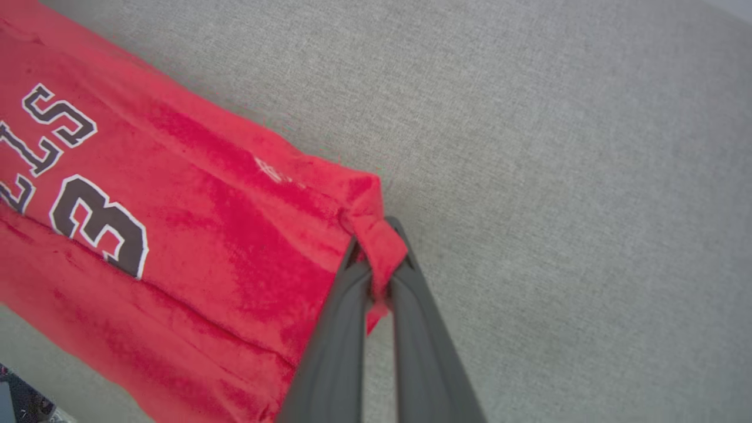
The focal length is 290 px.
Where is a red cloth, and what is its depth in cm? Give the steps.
Location: (218, 215)
Edges: (84, 361), (214, 106)
Apparent size = sqrt((214 - 84)^2 + (361 - 106)^2) = 286 px
Actual size: about 18.0 cm
Distance = focal length * actual size / apparent size = 290 * 18.0 / 286 = 18.3 cm
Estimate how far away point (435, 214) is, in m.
0.175
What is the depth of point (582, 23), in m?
0.198
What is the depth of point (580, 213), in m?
0.175
